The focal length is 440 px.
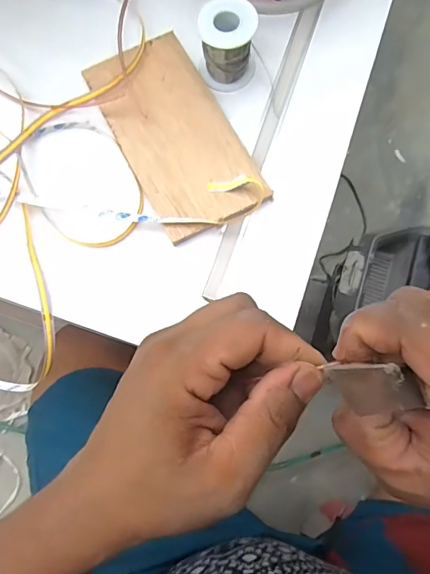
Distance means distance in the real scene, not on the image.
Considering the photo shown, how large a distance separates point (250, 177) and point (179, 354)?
0.226 m

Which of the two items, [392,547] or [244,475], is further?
[392,547]

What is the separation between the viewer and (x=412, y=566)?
423 mm

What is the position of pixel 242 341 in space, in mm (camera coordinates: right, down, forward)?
(12, 23, 187)

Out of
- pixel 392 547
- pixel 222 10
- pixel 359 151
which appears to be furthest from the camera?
pixel 359 151

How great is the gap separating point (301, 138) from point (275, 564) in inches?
13.75

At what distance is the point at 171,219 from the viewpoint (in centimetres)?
36.2

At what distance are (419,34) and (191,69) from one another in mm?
789

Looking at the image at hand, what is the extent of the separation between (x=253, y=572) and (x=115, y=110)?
39.3cm

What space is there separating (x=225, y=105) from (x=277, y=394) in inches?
12.06

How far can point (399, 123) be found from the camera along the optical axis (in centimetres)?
88.7

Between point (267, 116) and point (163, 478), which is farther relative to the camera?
point (267, 116)

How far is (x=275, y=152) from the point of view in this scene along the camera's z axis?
0.385 meters

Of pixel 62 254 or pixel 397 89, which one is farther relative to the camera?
pixel 397 89

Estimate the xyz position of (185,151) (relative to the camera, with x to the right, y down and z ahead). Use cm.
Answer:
(-2.6, -11.5, 37.4)

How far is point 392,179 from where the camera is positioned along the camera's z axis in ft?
2.817

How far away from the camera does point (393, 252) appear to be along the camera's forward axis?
0.591 m

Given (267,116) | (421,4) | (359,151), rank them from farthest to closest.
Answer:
1. (421,4)
2. (359,151)
3. (267,116)

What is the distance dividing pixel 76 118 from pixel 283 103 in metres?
0.189

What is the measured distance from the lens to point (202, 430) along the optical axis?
186 millimetres

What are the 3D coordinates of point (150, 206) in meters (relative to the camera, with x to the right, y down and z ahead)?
(-0.055, -0.069, 0.376)

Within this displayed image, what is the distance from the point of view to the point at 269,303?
35.6 centimetres

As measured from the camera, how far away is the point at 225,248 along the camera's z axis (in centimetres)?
36.6
